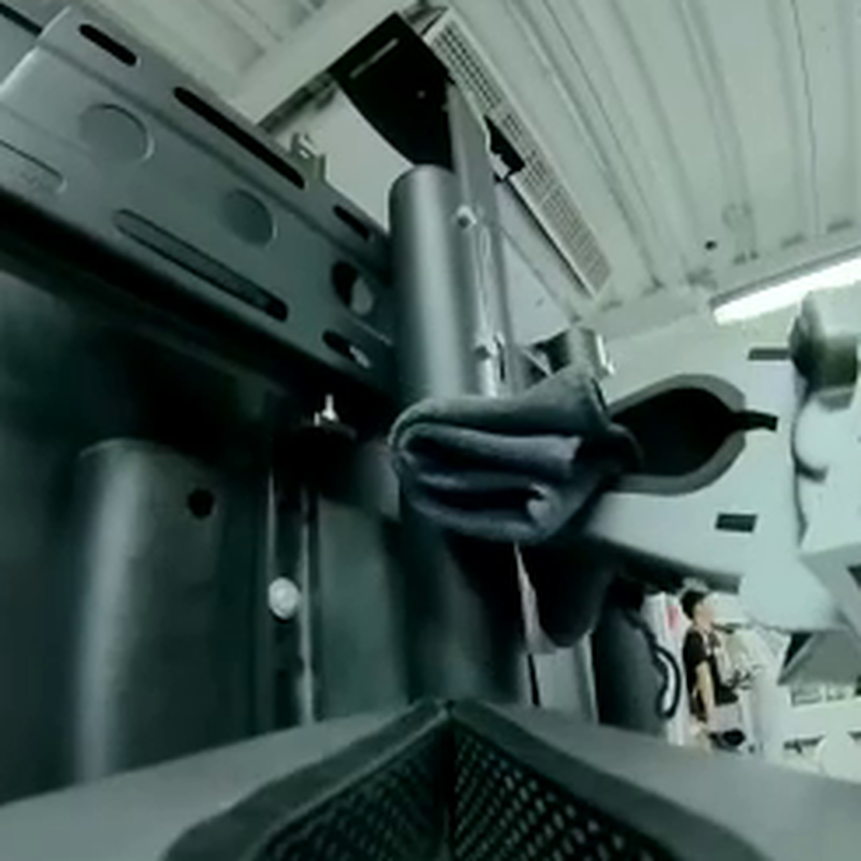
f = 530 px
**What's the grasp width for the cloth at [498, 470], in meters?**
0.046

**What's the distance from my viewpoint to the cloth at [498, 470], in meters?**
0.167

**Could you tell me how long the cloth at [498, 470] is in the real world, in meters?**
0.079

